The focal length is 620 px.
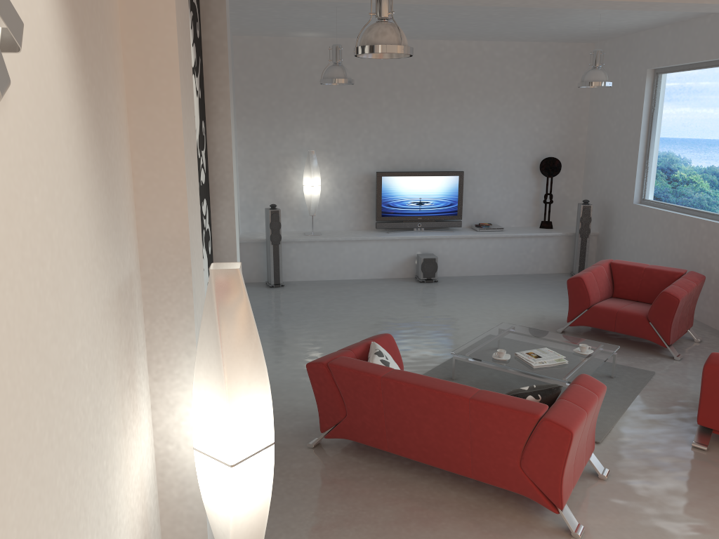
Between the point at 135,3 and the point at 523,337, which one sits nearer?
the point at 135,3

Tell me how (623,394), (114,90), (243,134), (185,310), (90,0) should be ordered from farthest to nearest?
(243,134)
(623,394)
(185,310)
(114,90)
(90,0)

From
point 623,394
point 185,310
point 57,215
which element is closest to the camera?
point 57,215

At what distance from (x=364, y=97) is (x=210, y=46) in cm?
468

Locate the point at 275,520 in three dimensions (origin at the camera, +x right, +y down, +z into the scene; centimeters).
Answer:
(-50, 149, 368)

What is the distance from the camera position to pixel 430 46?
9.32 m

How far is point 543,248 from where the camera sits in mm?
9651

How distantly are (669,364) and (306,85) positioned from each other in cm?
614

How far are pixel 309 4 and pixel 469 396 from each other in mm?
4716

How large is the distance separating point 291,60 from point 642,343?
19.9ft

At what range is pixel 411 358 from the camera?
6.23 metres

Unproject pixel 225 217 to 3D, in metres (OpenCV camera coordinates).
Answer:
(-1.13, -0.43, 5.24)

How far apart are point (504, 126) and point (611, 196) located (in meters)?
1.94

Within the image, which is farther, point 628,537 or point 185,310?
point 628,537

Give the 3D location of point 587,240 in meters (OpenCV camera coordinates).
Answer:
(3.42, -0.44, 9.35)

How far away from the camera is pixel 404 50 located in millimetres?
3817

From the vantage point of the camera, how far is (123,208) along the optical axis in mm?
2245

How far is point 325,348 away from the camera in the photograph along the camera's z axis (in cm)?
649

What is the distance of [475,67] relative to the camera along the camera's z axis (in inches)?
373

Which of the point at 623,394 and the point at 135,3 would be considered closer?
the point at 135,3

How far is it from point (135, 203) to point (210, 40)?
2.95 m

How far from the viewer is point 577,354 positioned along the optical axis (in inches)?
218

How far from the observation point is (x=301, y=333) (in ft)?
22.8
